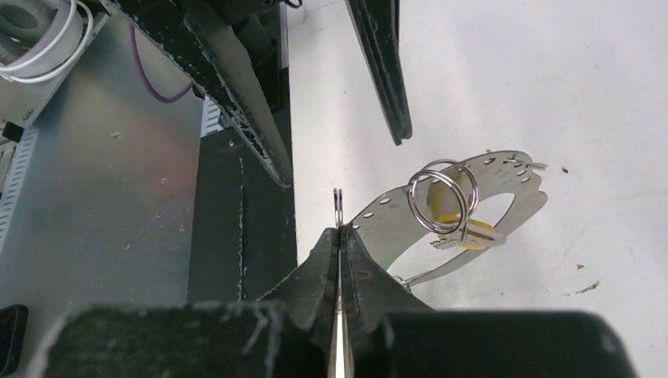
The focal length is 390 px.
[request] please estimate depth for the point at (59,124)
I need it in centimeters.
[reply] It's about 63.2 cm away.
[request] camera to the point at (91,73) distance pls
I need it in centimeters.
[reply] It's 66.1 cm away.
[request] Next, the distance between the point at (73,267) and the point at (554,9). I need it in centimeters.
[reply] approx 61.7 cm
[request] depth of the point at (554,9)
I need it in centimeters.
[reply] Estimated at 38.1 cm.
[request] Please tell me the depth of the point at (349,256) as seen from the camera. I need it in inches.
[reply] The point at (349,256) sits about 4.3 in away.
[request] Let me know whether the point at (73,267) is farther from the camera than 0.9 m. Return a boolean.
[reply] False
